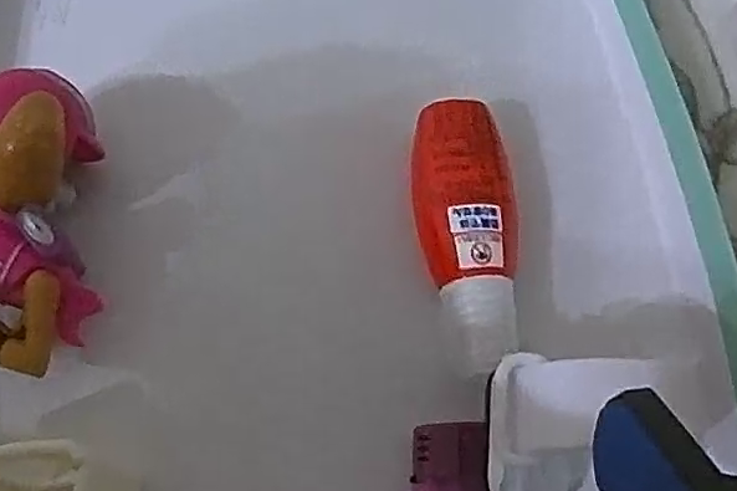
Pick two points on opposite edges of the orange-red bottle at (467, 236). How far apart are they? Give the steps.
Real size ~ 2.6 cm
Edges: (420, 245), (518, 228)
Size in the image = sqrt((518 - 420)**2 + (245 - 228)**2) = 99 px
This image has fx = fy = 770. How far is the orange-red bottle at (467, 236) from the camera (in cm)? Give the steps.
Distance from the camera = focal length * real size / size in the image = 770 * 2.6 / 99 = 20.2 cm
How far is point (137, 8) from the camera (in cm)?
25.5
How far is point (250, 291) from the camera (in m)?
0.205
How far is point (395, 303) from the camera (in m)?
0.201
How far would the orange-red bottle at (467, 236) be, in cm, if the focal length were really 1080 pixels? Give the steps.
Distance from the camera = focal length * real size / size in the image = 1080 * 2.6 / 99 = 28.4 cm
